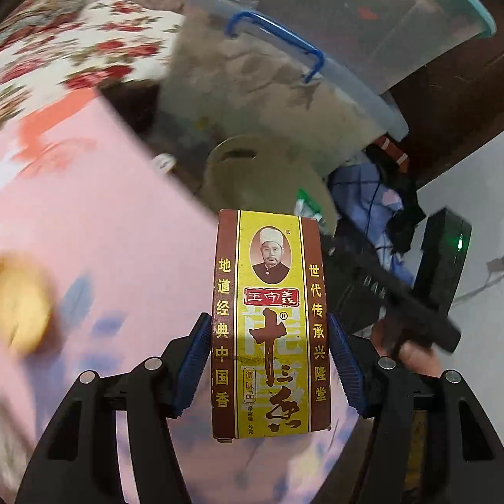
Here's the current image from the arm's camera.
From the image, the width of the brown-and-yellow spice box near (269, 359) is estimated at 5.5 centimeters.
